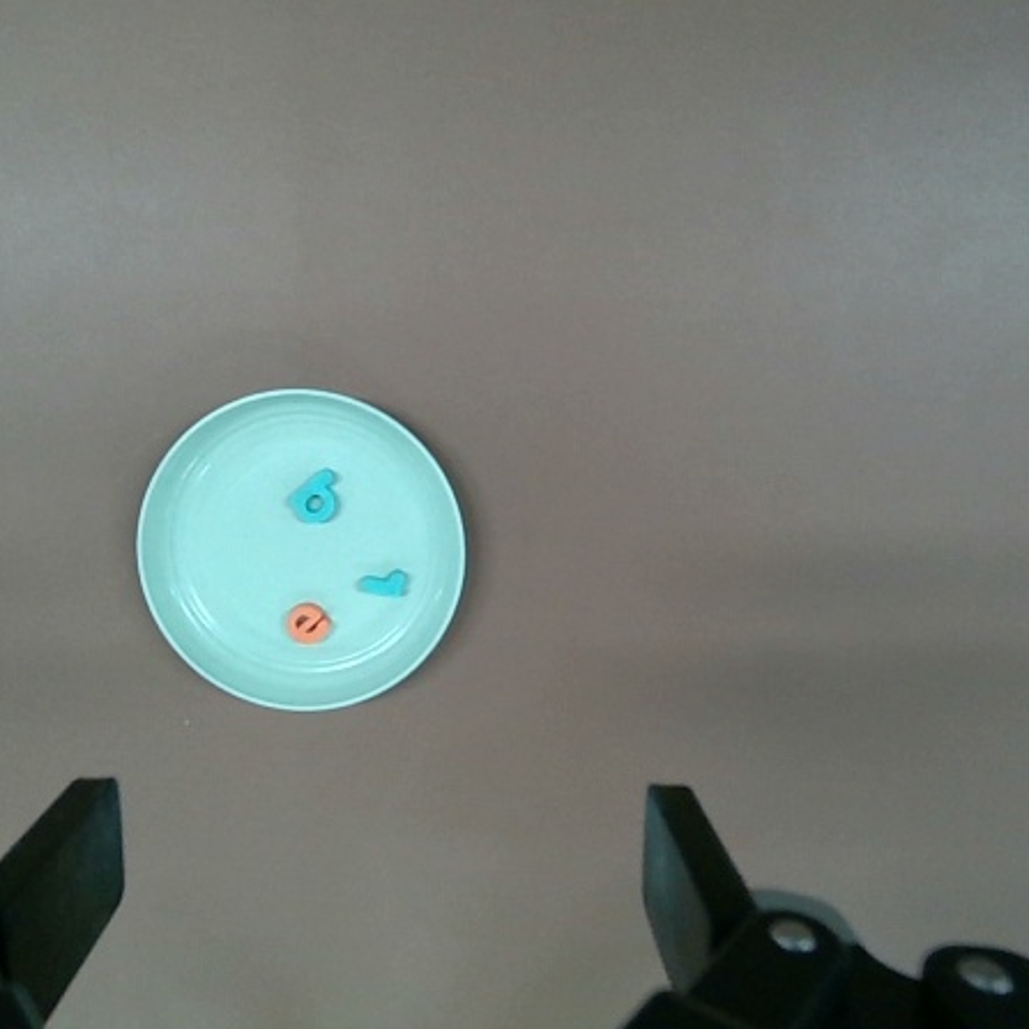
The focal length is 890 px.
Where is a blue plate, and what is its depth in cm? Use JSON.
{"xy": [298, 523], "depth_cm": 55.4}
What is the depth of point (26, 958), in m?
0.116
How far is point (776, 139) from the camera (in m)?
0.518
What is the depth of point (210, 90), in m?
0.523
